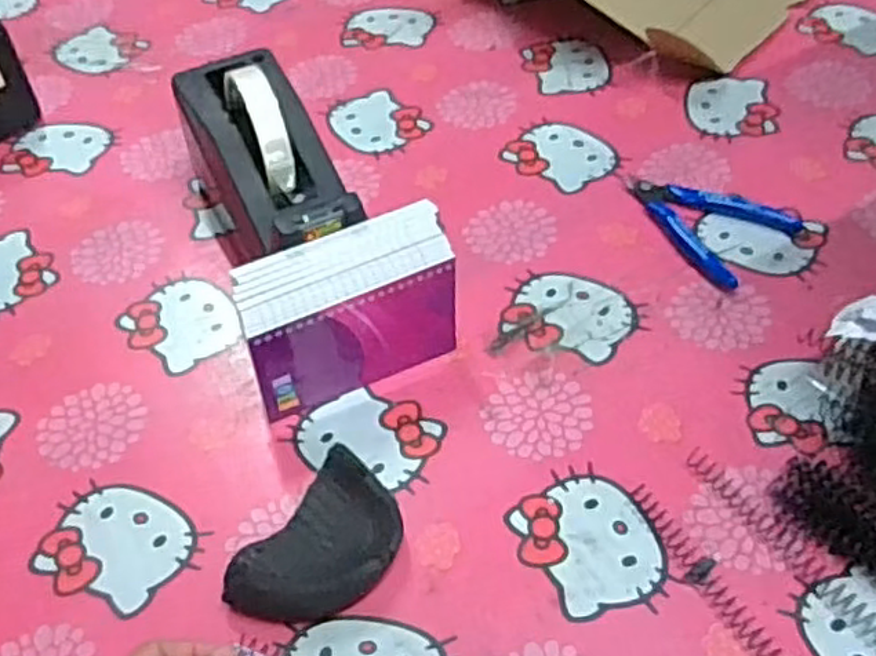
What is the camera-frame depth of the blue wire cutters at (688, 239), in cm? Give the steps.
Edges: (638, 180), (731, 292)
Physical size parallel to the image plane ≈ 10.4 cm
Apparent size = √((731 − 638)² + (292 − 180)²) = 146 px
Focal length ≈ 860 px
Depth = focal length × physical size / apparent size = 860 × 10.4 / 146 = 61.3 cm
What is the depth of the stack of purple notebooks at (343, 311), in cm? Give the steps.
Edges: (243, 335), (455, 256)
Physical size parallel to the image plane ≈ 14.0 cm
Apparent size = √((455 − 243)² + (335 − 256)²) = 226 px
Depth = focal length × physical size / apparent size = 860 × 14.0 / 226 = 53.3 cm
